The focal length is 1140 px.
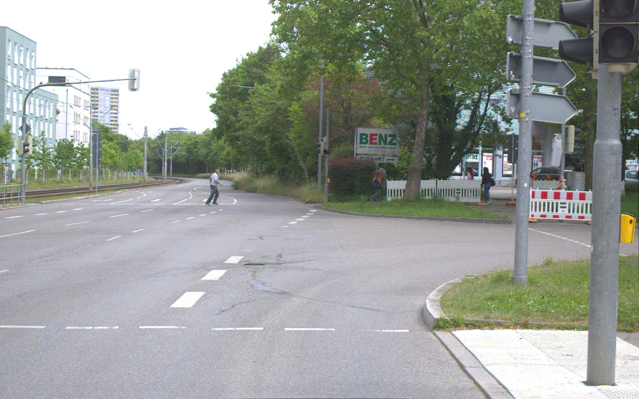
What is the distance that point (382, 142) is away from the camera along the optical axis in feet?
181

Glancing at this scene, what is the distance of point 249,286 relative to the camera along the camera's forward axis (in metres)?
15.0

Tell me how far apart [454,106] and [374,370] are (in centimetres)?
4578

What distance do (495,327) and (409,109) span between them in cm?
3968

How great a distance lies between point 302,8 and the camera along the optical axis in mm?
46092

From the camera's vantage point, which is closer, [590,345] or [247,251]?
[590,345]

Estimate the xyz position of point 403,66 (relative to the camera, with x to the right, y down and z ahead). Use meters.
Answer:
(3.77, -5.65, 50.13)

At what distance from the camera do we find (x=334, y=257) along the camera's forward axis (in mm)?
20455

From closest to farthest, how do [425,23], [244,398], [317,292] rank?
[244,398] → [317,292] → [425,23]

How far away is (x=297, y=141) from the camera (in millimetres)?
65803

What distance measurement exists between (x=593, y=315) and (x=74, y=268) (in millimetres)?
8817

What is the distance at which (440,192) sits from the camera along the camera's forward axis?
49205mm

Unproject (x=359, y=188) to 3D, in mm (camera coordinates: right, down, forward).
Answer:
(2068, -360, 55952)

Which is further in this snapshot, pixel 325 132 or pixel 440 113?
pixel 325 132

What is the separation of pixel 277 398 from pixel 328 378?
0.92 m

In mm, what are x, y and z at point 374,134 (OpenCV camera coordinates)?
(2765, -2921, 55232)

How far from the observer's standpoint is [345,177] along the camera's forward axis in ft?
175

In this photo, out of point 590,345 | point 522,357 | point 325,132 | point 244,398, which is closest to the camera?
point 244,398

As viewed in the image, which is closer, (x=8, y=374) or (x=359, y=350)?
(x=8, y=374)

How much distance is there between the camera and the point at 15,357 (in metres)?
9.29

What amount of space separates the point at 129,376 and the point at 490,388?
272cm

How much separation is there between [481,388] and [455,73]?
43039 millimetres

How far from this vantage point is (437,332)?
11078mm
